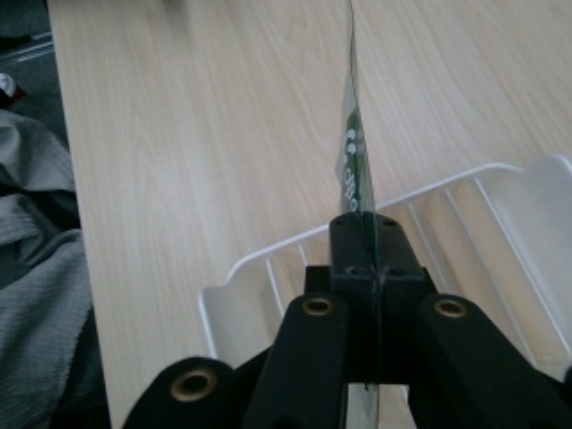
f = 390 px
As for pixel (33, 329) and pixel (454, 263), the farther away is pixel (33, 329).
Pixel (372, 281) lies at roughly 8 cm from the camera.
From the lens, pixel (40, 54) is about 127 cm away.
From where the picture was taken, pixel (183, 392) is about 6 cm away.
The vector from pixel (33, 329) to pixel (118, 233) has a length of 14 cm.
